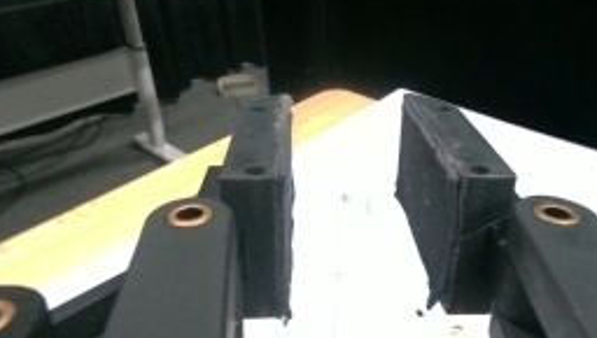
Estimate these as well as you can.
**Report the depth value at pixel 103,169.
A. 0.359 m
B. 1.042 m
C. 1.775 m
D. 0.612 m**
C

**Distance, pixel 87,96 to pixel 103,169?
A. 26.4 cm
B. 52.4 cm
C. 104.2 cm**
A

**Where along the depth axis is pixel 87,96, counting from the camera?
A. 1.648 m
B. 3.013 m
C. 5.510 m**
A

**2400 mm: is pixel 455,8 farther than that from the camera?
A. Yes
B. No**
B

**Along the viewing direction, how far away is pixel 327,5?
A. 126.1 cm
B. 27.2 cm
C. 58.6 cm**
A

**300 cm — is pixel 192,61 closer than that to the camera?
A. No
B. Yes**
B

